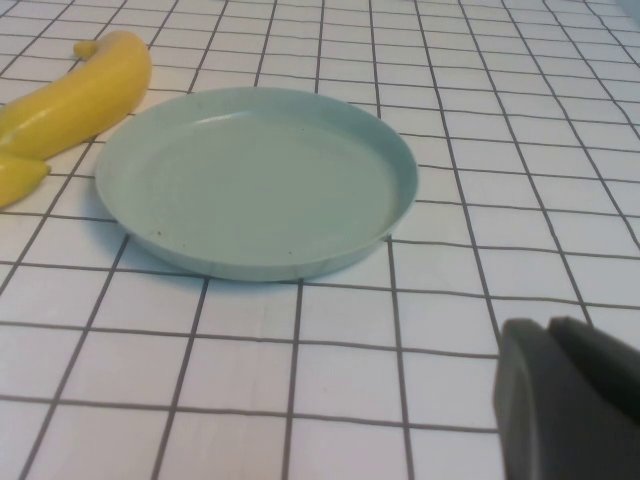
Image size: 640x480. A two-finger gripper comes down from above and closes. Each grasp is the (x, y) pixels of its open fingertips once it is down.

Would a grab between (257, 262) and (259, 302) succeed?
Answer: Yes

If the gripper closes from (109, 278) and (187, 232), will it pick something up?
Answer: Yes

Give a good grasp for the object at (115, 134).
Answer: [[376, 205], [425, 221]]

